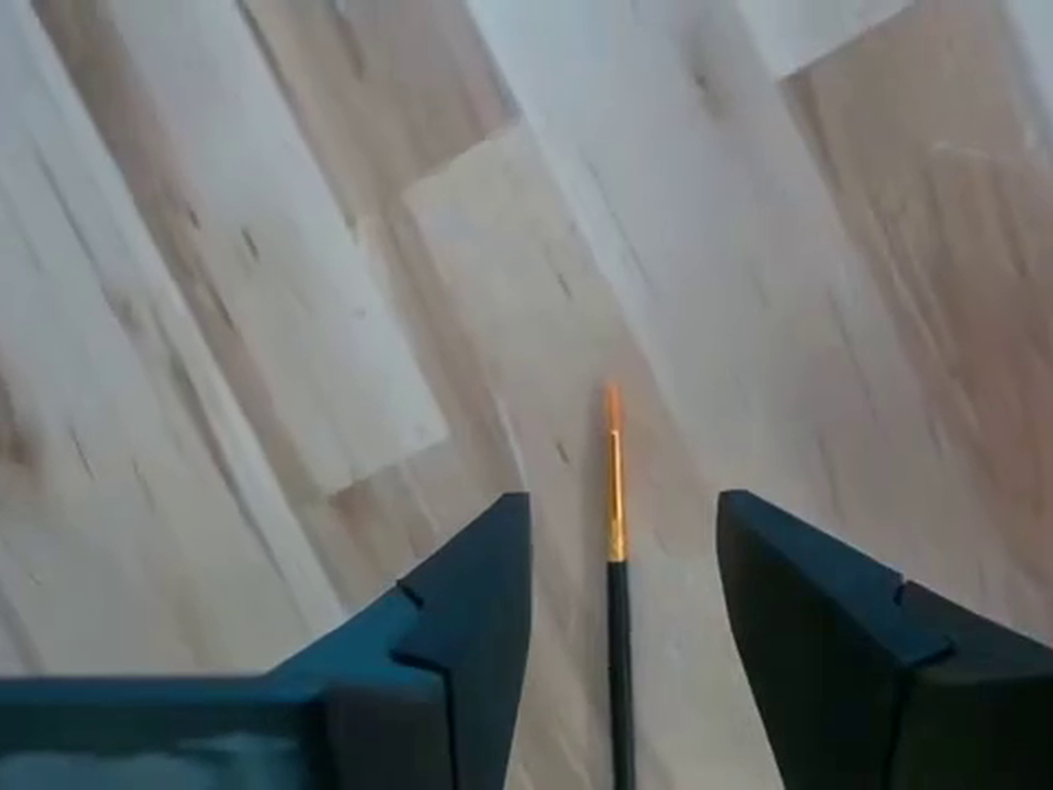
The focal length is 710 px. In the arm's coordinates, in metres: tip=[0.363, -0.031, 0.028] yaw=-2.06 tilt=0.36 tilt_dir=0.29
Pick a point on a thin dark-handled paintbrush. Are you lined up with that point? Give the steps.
Thin dark-handled paintbrush: pixel (615, 470)
Where the gripper would land: (667, 468)
Error right in the picture ≈ -0.011 m
Error up in the picture ≈ -0.001 m
Picture right, in the arm's axes = (cos(yaw), sin(yaw)) = (cos(-2.06), sin(-2.06)) = (-0.470, -0.883)
Picture up, in the arm's axes = (-sin(yaw), cos(yaw)) = (0.883, -0.470)
Move = error right × picture right + error up × picture up = -0.011 × (-0.470, -0.883) + (-0.001) × (0.883, -0.470) = (0.004, 0.010) m
Goal = tip + move = (0.363, -0.031) + (0.004, 0.010) = (0.367, -0.021) m
Distance to move = √(0.004² + 0.010²) = 0.011 m
Lined up (within 0.02 m)? 0.011 < 0.02, so yes
